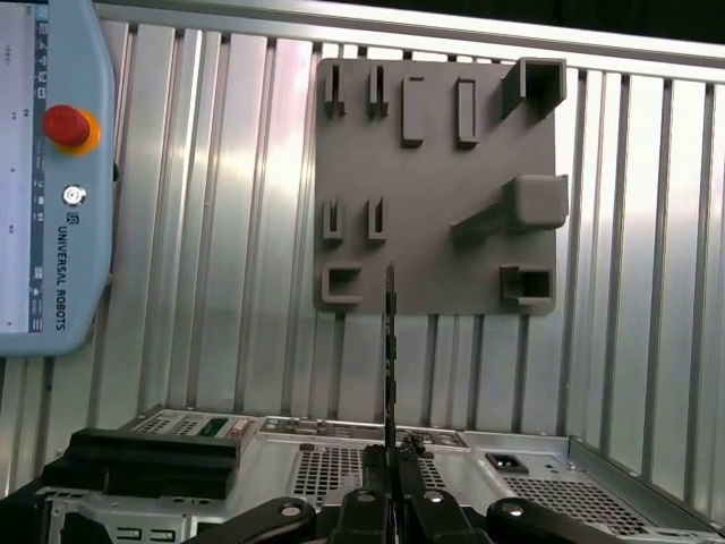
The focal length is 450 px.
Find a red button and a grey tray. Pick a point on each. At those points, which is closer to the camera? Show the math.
Red button: at (67, 125), depth ≈ 32.4 cm
Grey tray: at (436, 169), depth ≈ 38.1 cm
Compare the depths: 32.4 < 38.1
Closer: red button
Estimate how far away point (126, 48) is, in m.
0.379
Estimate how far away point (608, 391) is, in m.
0.387
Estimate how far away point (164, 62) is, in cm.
37.9
